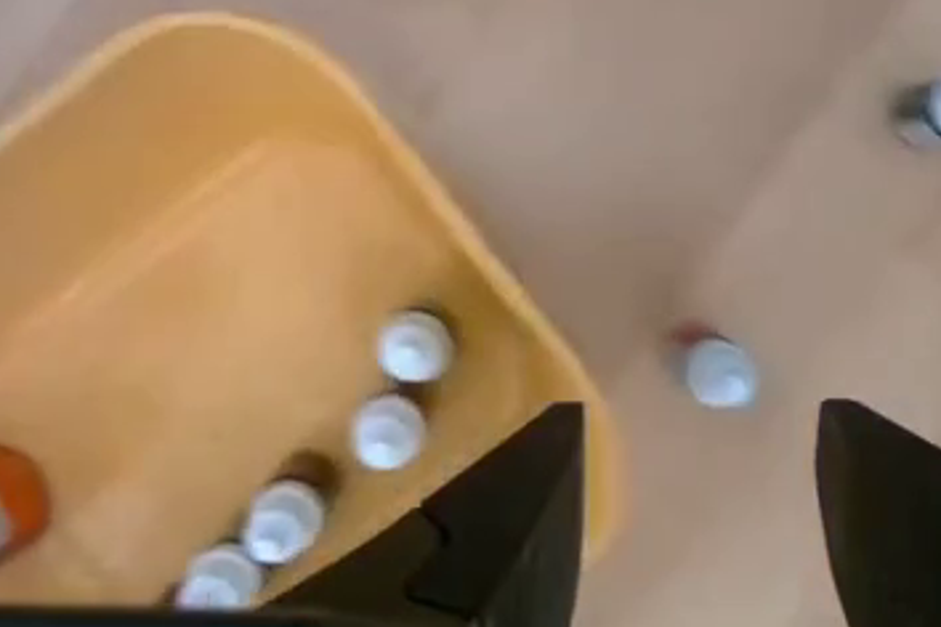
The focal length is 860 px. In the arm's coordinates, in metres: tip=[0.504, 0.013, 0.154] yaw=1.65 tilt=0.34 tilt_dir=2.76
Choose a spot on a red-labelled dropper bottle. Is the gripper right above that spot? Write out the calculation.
Red-labelled dropper bottle: pixel (716, 370)
Going straight down, the gripper lands at: (591, 365)
Gap right in the picture ≈ 0.039 m
Gap up in the picture ≈ -0.007 m
Picture right, in the arm's axes = (cos(yaw), sin(yaw)) = (cos(1.65), sin(1.65)) = (-0.079, 0.997)
Picture up, in the arm's axes = (-sin(yaw), cos(yaw)) = (-0.997, -0.079)
Move = gap right × picture right + gap up × picture up = 0.039 × (-0.079, 0.997) + (-0.007) × (-0.997, -0.079) = (0.004, 0.039) m
Goal = tip + move = (0.504, 0.013) + (0.004, 0.039) = (0.508, 0.052) m
Distance to move = √(0.004² + 0.039²) = 0.039 m
Lined up (within 0.02 m)? 0.039 ≥ 0.02, so no
